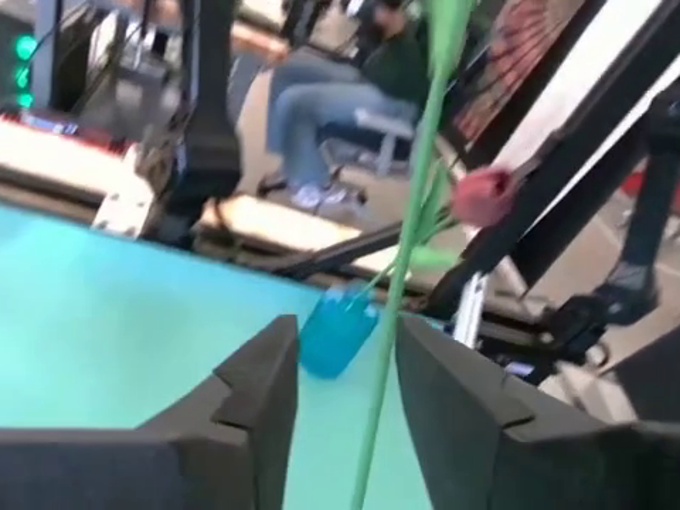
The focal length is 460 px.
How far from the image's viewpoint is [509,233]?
0.545 m

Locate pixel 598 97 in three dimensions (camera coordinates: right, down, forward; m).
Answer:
(0.244, -0.150, 0.449)

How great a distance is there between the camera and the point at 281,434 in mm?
77

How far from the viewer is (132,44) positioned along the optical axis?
2.357 meters

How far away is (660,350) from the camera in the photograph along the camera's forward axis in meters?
2.269

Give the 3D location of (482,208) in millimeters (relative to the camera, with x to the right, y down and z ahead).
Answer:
(157, -51, 521)

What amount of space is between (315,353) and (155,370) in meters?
0.161

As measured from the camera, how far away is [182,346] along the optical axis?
44.1 cm

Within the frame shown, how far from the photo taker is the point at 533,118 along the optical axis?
294.6 centimetres

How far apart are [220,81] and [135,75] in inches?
83.53

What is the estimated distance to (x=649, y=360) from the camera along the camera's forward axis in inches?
90.56

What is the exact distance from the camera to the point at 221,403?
0.206 ft

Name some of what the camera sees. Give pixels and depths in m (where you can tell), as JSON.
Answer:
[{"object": "blue vase", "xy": [336, 332], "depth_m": 0.468}, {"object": "green stem", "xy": [407, 255]}]

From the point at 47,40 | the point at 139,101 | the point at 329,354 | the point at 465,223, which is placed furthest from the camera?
the point at 139,101

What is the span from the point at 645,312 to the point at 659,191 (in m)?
0.159

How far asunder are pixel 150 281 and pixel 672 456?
1.644 feet

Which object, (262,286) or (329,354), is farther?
(262,286)

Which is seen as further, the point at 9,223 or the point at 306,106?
the point at 306,106
